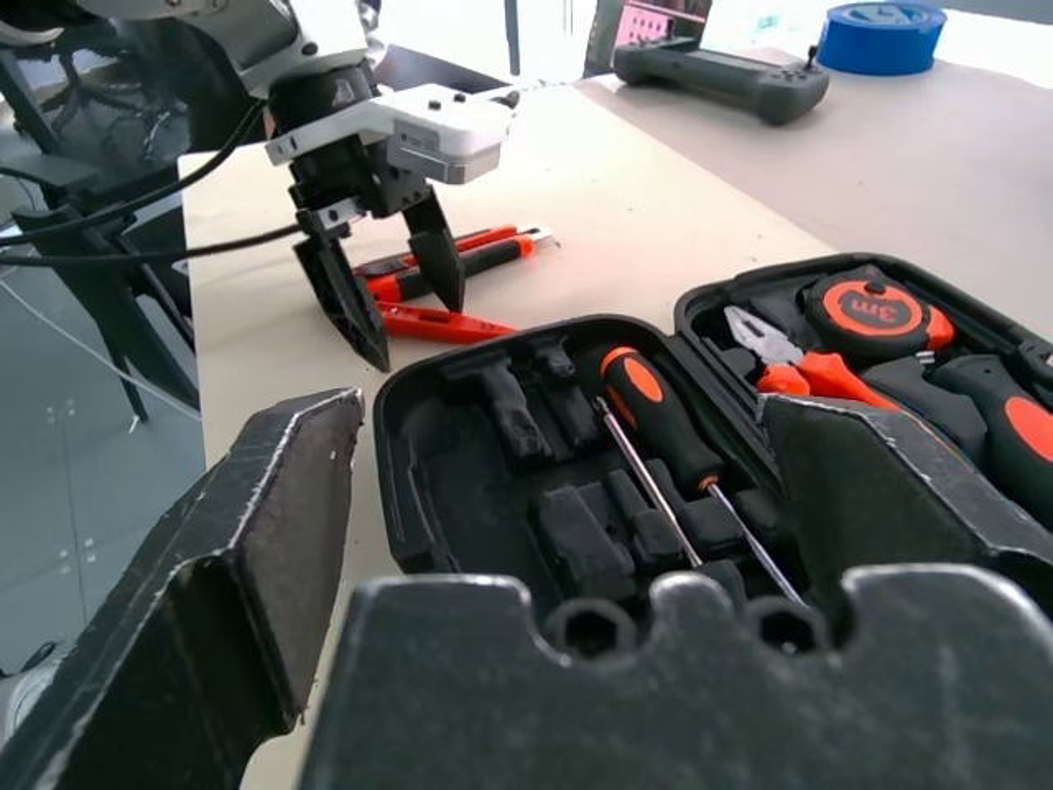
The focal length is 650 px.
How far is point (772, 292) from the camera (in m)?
0.34
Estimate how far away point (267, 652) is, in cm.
6.4
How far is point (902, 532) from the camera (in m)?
0.07
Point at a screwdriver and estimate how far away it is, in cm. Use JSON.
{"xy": [642, 394], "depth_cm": 28.4}
